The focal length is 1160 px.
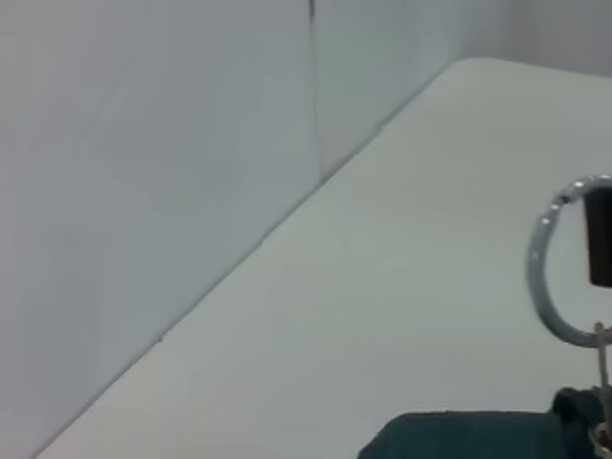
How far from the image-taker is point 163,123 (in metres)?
0.55

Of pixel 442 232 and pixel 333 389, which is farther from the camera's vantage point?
pixel 442 232

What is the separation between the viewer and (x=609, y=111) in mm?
777

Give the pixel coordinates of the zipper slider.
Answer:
[611,444]

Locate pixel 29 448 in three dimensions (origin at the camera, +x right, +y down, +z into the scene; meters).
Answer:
(-0.120, 0.096, 0.517)

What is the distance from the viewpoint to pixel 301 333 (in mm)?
587

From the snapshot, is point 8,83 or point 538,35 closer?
point 8,83

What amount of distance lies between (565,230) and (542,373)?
132mm

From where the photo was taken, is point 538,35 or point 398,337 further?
point 538,35

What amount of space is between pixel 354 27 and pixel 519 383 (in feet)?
0.85

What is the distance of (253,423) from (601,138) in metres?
0.34

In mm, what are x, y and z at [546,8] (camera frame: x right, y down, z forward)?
(211, -194, 1019)

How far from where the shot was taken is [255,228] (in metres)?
0.65

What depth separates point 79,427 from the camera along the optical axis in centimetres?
53.7

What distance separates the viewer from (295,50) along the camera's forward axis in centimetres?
64.3

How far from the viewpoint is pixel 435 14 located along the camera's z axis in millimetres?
805

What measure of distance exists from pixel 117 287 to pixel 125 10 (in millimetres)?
128

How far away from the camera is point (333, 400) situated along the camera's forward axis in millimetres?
543
